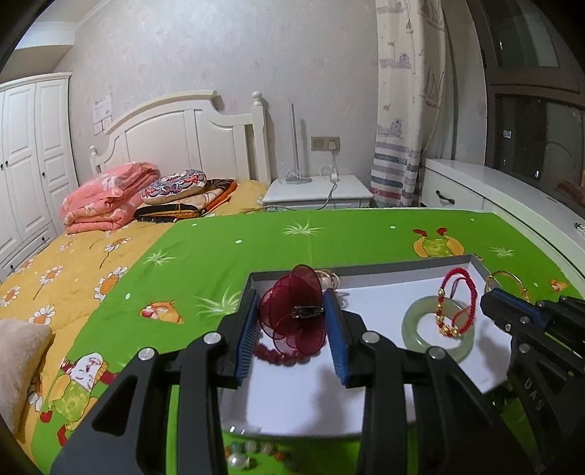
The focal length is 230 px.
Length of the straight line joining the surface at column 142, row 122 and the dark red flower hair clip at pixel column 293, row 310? about 68 inches
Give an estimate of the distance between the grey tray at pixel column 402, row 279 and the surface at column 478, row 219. about 13 inches
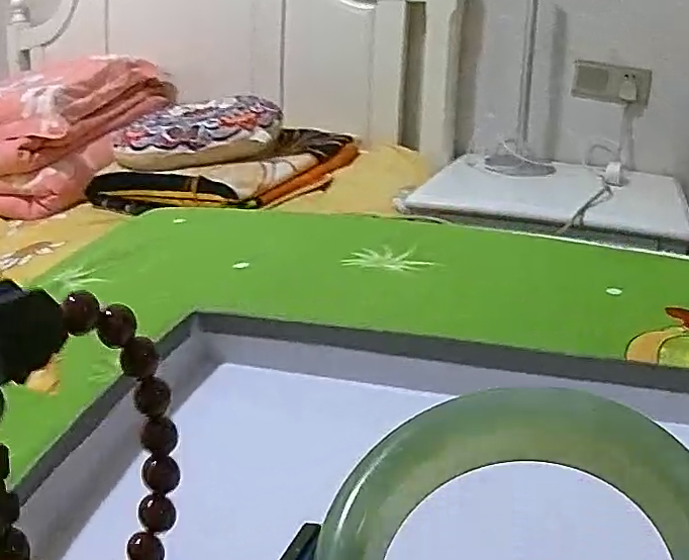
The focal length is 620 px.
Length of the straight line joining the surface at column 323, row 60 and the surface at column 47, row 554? about 56 inches
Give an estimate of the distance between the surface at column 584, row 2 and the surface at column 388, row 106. about 20 inches
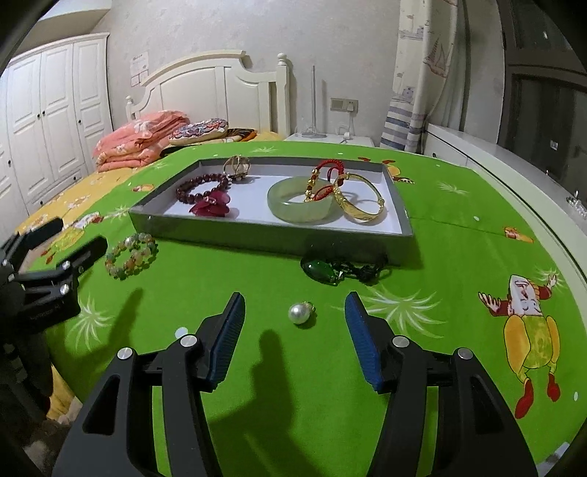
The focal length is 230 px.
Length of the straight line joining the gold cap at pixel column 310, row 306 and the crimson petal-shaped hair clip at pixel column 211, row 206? about 6 inches
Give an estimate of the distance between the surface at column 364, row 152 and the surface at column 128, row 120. about 89 inches
